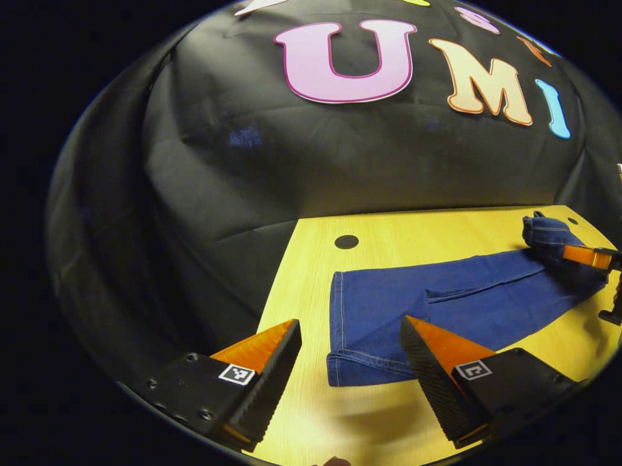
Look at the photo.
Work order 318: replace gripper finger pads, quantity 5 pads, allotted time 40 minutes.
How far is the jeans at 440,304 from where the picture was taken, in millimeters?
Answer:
roughly 260mm
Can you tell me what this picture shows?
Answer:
A gripper is held over a light wooden table with blue denim on it, in front of a black backdrop with colorful letters, while another gripper holds the denim at the right.
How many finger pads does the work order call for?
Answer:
The work order calls for 5 pads.
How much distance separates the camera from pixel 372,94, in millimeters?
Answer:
roughly 335mm
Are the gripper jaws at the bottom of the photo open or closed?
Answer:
Open
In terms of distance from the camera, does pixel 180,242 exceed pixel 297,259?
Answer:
yes
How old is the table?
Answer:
The photo can't tell me how old the table is.
